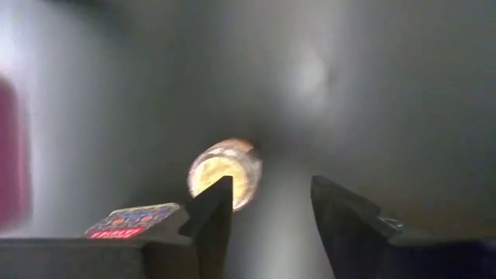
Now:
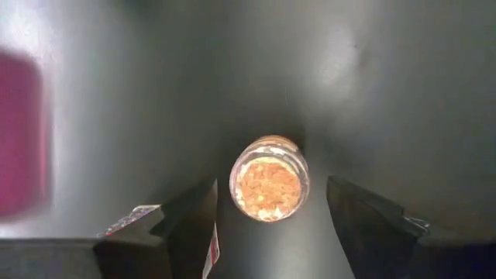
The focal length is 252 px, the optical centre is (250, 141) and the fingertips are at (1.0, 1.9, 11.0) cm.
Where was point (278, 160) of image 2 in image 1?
[228, 160]
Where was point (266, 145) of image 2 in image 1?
[221, 147]
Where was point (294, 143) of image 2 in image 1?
[251, 146]
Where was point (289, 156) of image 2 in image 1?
[240, 157]
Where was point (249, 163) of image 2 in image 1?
[204, 163]
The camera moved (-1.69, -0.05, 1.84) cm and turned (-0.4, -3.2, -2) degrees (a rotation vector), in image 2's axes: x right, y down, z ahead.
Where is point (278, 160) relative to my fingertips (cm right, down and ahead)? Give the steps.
In image 1: (228, 160)
Lens distortion: small
With the camera's turn undone = (228, 160) rotated by (0.4, 3.2, 2) degrees = (242, 158)
Disparity in x = 242 - 278 = -36 px
Pixels from centre = 242 - 250 = -8 px
Depth = (focal length * move right - pixels from centre * move ahead) / disparity = (252 * (-1.69) - (-8) * 1.84) / (-36) = (-425.88 - (-14.72)) / (-36) = -411.16 / (-36) = 11.4 cm
Right of the camera = (x - centre x) * depth / focal length = (278 - 250) * 11.4 / 252 = 1.3 cm
Down from the camera = (y - centre y) * depth / focal length = (160 - 141) * 11.4 / 252 = 0.9 cm
From the fingertips = (right, down, depth) - fingertips = (1.3, 0.9, 11.4) - (1.0, 1.9, 11.0) = (0.3, -1.0, 0.4) cm
Would the fingertips close on that exact spot? maybe
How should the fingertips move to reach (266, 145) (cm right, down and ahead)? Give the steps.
In image 1: (221, 147)
Lens distortion: small
With the camera's turn undone = (221, 147) rotated by (0.4, 3.2, 2) degrees = (235, 144)
Disparity in x = 235 - 266 = -31 px
Pixels from centre = 235 - 250 = -15 px
Depth = (focal length * move right - pixels from centre * move ahead) / disparity = (252 * (-1.69) - (-15) * 1.84) / (-31) = (-425.88 - (-27.6)) / (-31) = -398.28 / (-31) = 12.8 cm
Right of the camera = (x - centre x) * depth / focal length = (266 - 250) * 12.8 / 252 = 0.8 cm
Down from the camera = (y - centre y) * depth / focal length = (145 - 141) * 12.8 / 252 = 0.2 cm
From the fingertips = (right, down, depth) - fingertips = (0.8, 0.2, 12.8) - (1.0, 1.9, 11.0) = (-0.2, -1.7, 1.8) cm
Would the fingertips close on that exact spot? no
